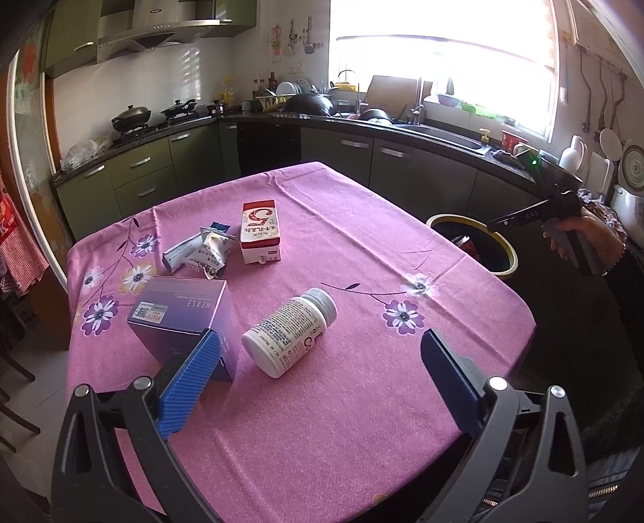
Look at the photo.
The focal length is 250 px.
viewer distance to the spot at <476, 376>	6.9 centimeters
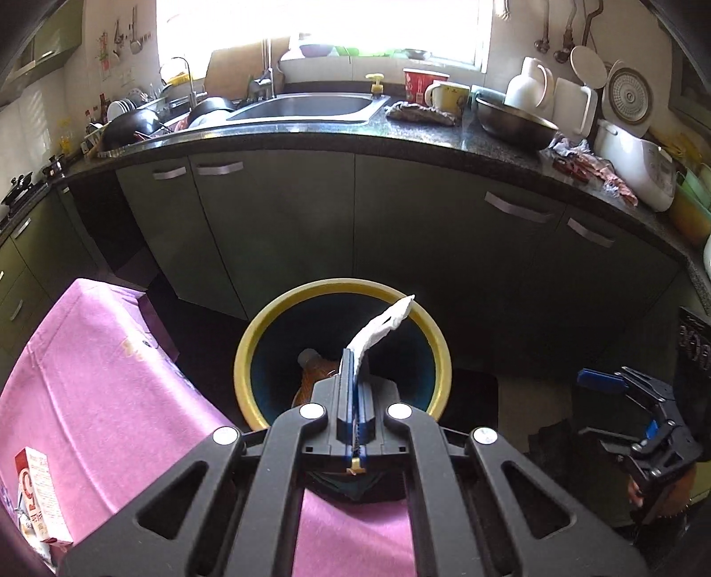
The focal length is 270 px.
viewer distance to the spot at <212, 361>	89.4 centimeters
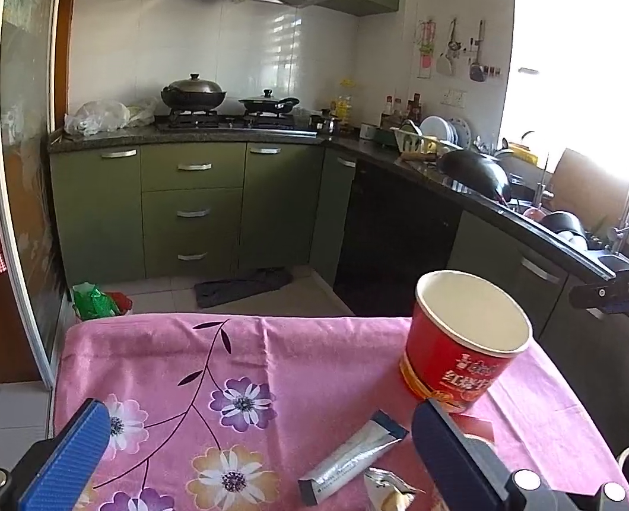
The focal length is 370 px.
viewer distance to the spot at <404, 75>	186.1 centimeters
